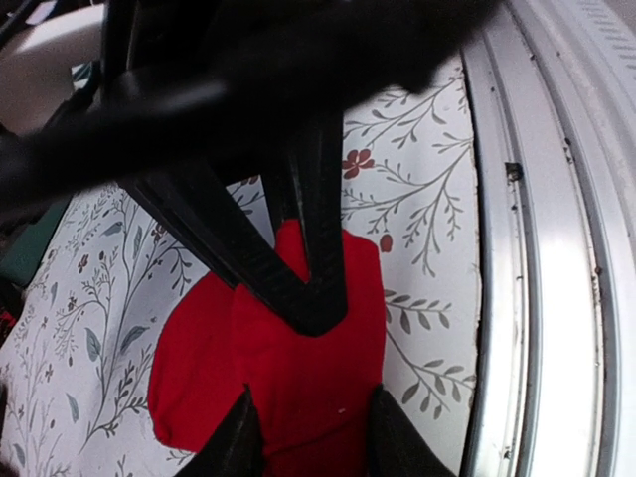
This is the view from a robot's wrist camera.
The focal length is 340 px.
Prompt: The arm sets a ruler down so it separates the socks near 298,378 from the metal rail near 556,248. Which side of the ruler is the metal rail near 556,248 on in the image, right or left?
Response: Right

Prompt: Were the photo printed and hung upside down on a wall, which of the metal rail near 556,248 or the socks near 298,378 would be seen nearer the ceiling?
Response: The socks

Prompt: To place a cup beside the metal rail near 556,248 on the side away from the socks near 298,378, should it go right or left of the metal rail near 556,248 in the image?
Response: Right

